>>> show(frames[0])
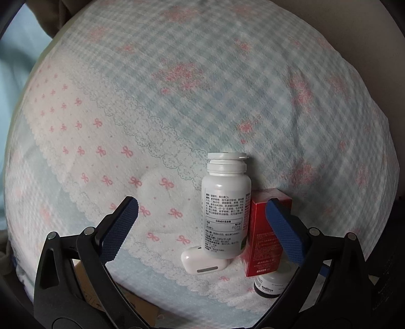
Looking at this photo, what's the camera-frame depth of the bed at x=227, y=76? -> 176 mm
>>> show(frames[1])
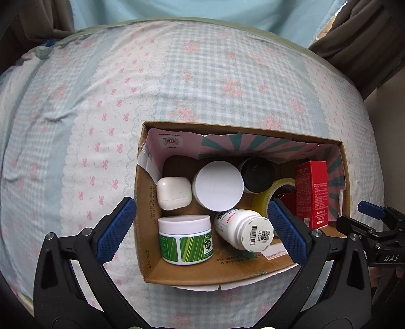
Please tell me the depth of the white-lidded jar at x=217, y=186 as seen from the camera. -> 209 mm
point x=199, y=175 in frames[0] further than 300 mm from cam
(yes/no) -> No
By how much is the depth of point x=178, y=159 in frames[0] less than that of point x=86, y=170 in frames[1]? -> 47 mm
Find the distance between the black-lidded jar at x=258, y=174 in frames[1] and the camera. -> 218 mm
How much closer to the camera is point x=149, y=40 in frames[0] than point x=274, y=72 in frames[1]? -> 171 mm
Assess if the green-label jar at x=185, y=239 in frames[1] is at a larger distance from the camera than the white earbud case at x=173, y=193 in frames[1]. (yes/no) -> No
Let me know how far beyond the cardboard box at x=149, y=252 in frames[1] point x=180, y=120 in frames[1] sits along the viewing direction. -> 132 mm
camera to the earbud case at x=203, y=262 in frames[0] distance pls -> 166 mm
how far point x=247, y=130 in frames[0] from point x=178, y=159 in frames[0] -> 88 mm
